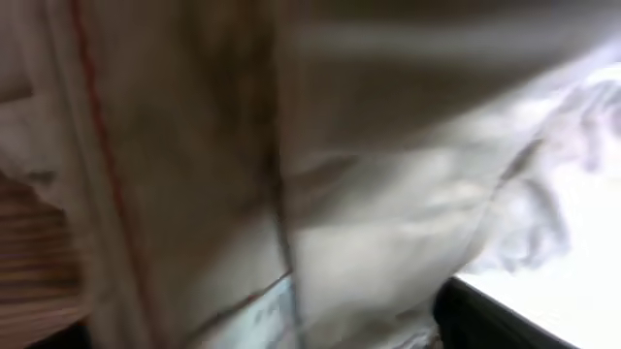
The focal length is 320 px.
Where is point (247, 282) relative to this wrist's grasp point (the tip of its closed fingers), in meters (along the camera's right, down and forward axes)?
(-0.020, 0.002, 0.008)

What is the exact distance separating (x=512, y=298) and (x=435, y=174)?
8.0cm

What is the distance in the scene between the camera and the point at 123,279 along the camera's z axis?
0.090 m

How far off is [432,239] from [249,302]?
0.072 m

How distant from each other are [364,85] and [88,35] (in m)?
0.073

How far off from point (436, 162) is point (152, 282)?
0.335 feet

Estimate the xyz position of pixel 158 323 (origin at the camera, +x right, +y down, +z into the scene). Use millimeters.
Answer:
(-41, 40, 84)

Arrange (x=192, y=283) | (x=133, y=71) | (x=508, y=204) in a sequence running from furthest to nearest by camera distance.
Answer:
(x=508, y=204) → (x=192, y=283) → (x=133, y=71)

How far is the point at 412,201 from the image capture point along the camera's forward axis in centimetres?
11.5

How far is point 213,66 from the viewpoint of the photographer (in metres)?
0.081

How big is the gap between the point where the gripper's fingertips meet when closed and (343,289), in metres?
0.028

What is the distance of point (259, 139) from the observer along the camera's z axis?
0.307ft

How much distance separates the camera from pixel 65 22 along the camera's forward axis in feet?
0.225

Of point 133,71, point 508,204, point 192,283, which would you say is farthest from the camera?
point 508,204

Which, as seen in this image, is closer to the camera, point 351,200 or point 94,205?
point 94,205

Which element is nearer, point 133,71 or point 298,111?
point 133,71

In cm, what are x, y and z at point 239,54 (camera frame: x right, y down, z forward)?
(-1.9, -3.2, 8.3)

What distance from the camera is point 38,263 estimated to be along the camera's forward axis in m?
0.083

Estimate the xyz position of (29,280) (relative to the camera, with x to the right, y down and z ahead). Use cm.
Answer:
(-7.6, 2.8, 8.4)

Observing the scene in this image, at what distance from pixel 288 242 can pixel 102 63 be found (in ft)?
0.237

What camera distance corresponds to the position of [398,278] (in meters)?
0.123

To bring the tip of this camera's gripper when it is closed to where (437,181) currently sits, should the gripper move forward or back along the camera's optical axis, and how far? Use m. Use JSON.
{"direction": "forward", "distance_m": 0.022}

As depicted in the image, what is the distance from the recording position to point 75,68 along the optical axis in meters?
0.072

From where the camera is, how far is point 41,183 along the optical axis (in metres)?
0.077

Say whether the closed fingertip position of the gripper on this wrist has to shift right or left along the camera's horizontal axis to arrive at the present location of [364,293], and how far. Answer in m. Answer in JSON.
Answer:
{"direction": "right", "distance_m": 0.021}

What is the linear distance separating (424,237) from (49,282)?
121 mm

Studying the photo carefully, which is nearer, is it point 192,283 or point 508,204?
point 192,283
